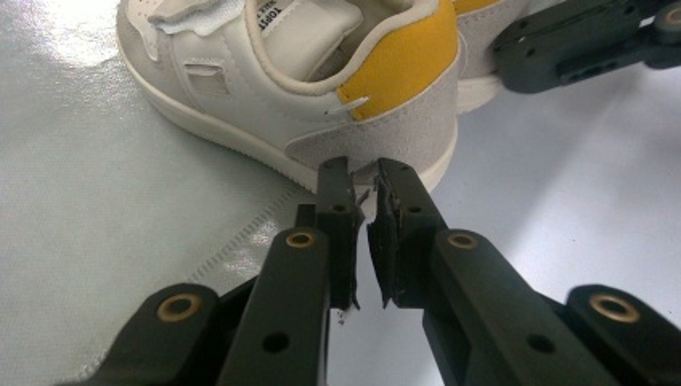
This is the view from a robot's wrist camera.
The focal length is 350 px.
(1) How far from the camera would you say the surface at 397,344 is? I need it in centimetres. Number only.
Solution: 12.7
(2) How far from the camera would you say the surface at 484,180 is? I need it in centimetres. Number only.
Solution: 15.6
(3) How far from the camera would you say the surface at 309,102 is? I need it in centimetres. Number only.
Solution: 10.3
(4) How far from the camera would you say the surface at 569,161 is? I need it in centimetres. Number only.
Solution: 16.0
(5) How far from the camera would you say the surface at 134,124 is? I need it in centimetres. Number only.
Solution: 16.3
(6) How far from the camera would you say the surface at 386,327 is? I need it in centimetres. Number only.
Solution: 12.9
